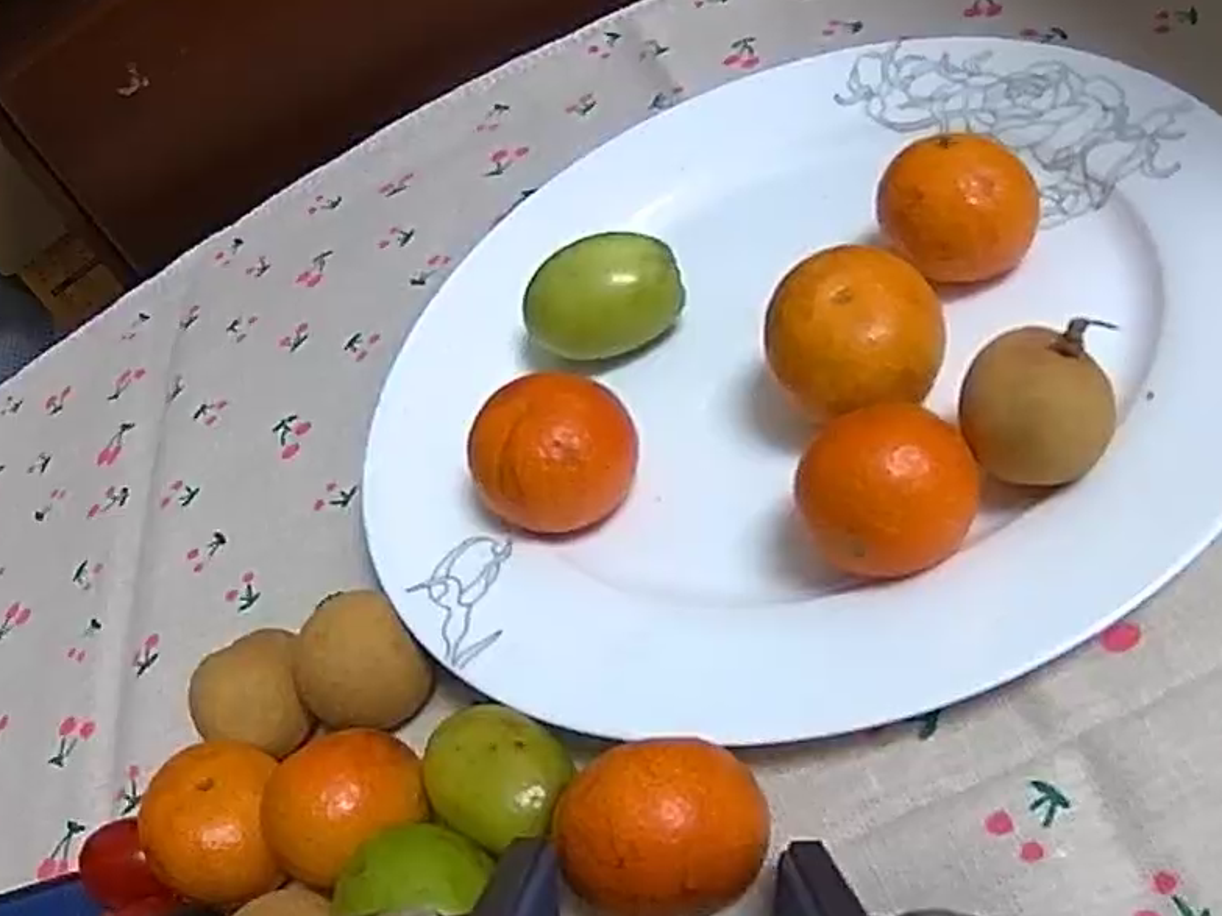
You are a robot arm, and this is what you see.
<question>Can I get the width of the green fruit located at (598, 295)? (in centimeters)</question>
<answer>4cm.</answer>
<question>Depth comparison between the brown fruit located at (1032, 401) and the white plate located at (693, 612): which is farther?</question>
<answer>The white plate.</answer>
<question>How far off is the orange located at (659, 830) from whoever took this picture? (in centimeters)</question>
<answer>16cm.</answer>
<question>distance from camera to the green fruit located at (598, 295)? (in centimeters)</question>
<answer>25cm.</answer>
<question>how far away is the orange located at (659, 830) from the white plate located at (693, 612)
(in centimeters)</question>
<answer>5cm.</answer>
